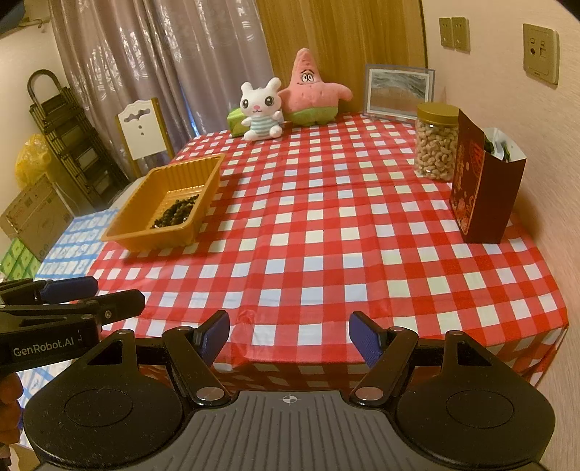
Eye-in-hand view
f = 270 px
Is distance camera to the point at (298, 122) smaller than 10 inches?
no
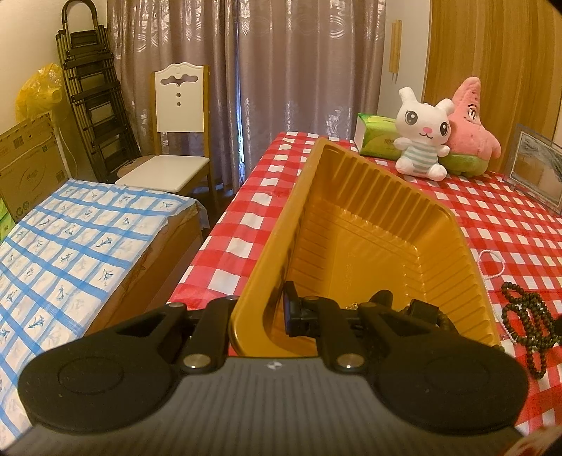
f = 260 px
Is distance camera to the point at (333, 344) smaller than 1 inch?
no
